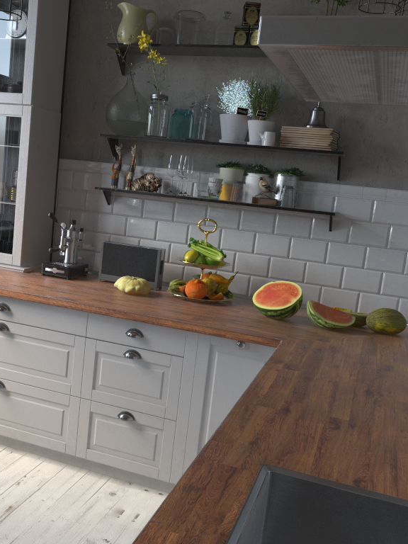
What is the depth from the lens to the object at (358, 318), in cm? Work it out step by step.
Opposite edges: (341, 309), (367, 314)
Physical span across the view ≈ 12.9 cm
Span in the image = √((367 − 341)² + (314 − 309)²) = 26 px
Focal length ≈ 630 px
Depth = focal length × physical span ÷ span in the image = 630 × 12.9 ÷ 26 = 312.6 cm
